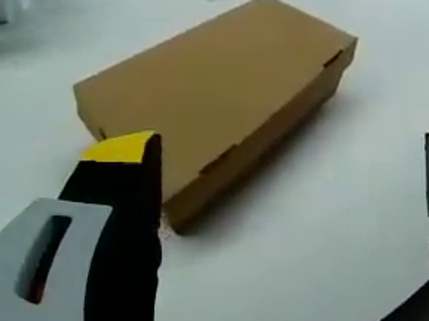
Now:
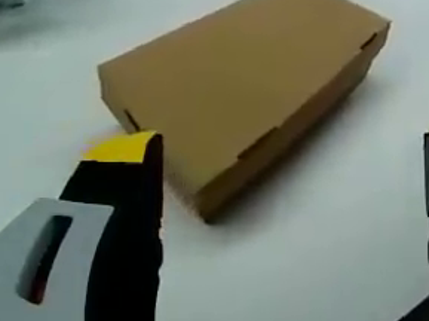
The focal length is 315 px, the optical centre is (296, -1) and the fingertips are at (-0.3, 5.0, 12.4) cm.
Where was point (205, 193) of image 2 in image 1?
[170, 207]
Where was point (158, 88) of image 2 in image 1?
[131, 106]
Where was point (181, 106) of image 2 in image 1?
[154, 122]
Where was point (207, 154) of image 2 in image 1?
[172, 168]
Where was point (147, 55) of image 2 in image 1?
[122, 74]
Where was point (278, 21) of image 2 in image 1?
[245, 40]
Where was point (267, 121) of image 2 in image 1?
[230, 137]
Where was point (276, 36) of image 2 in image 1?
[243, 55]
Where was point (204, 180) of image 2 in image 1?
[169, 194]
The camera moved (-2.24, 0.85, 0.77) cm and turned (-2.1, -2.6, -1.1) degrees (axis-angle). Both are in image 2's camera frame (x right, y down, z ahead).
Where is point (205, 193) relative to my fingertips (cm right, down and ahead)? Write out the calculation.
Match in image 1: (170, 207)
Lens distortion: too large to triangulate
Depth by eye ≈ 18.2 cm
Right of the camera ≈ -6.3 cm
Down from the camera ≈ 13.5 cm
Offset = (right, down, depth) - fingertips = (-6.3, 13.5, 18.2) - (-0.3, 5.0, 12.4) = (-6.0, 8.5, 5.8) cm
Between the fingers? no
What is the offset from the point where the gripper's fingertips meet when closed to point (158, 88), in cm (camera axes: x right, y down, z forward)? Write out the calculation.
Match in image 1: (131, 106)
Lens distortion: too large to triangulate
Depth by eye ≈ 24.0 cm
Right of the camera ≈ -11.7 cm
Down from the camera ≈ 7.5 cm
Offset = (right, down, depth) - fingertips = (-11.7, 7.5, 24.0) - (-0.3, 5.0, 12.4) = (-11.4, 2.5, 11.6) cm
Between the fingers? no
